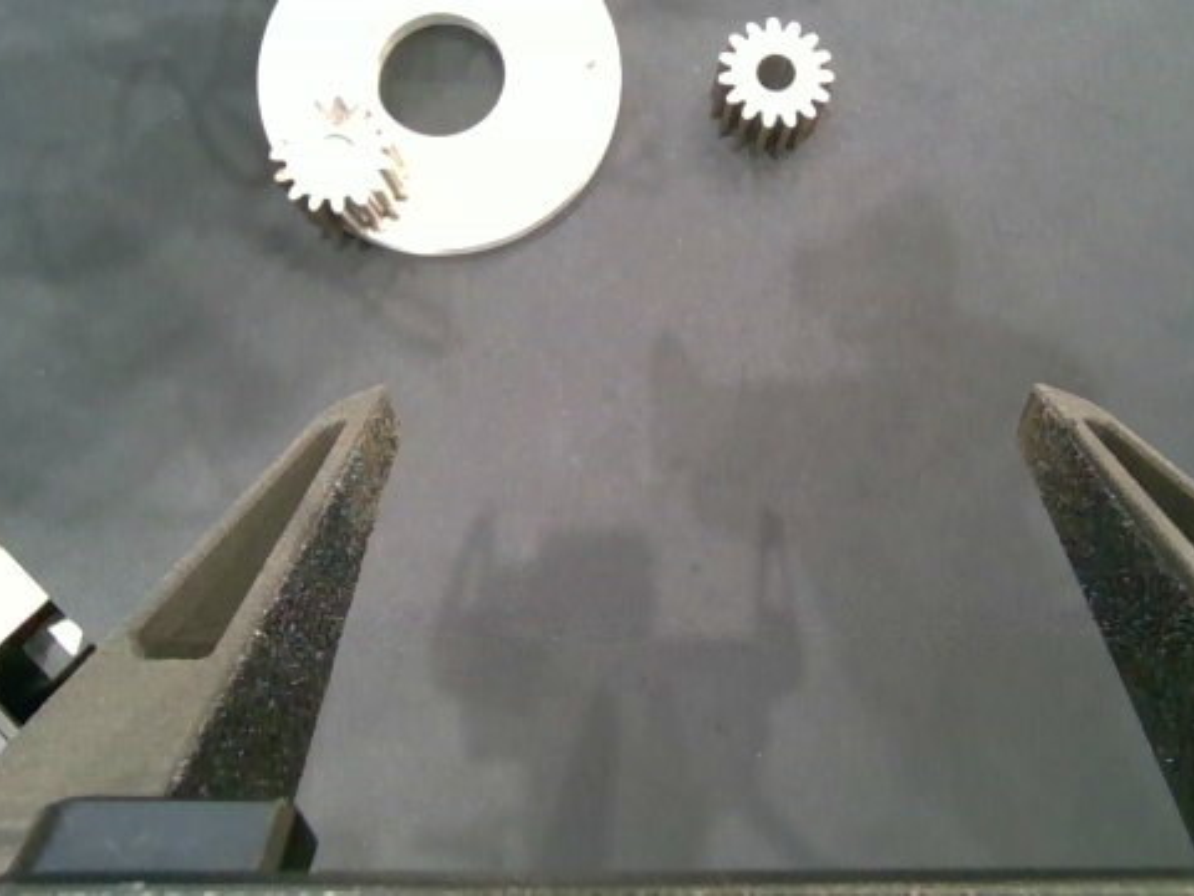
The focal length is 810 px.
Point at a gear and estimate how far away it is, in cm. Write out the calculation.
Location: (774, 75)
Opposite edges: (718, 71), (827, 98)
Apparent size = √((827 − 718)² + (98 − 71)²) = 112 px
Real size ≈ 4.0 cm
Distance from the camera = focal length × real size ÷ apparent size = 810 × 4.0 ÷ 112 = 28.9 cm
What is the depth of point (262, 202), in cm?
30.8
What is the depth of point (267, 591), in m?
0.08
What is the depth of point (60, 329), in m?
0.30
